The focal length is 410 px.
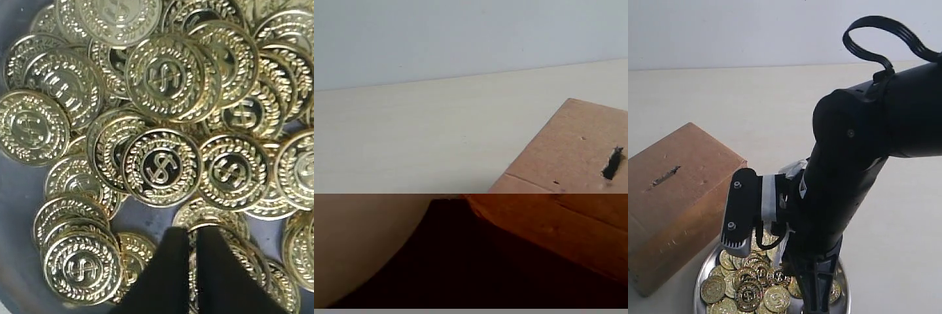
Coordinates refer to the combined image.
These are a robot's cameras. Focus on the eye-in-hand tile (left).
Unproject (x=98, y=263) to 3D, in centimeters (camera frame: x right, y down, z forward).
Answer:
(-2.3, 4.2, 17.1)

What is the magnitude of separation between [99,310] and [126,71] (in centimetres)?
9.9

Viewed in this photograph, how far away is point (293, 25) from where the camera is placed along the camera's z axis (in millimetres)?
151

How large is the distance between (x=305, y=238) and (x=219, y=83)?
0.072m

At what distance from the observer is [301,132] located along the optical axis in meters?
0.155

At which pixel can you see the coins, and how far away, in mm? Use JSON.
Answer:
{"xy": [163, 167], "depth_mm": 162}

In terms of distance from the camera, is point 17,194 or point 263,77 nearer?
point 263,77

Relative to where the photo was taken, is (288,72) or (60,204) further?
(60,204)

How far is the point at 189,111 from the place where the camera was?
0.508ft

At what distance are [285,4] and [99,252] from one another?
0.394ft

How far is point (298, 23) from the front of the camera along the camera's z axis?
5.95 inches

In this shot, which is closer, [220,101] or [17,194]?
[220,101]

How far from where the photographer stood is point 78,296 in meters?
0.176

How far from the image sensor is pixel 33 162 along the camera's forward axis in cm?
17.1

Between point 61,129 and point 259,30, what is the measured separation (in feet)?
0.280

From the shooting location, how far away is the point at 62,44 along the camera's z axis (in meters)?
0.161

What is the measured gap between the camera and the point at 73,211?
17.2 centimetres

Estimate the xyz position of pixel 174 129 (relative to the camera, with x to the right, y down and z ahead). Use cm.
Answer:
(0.7, -1.0, 15.9)
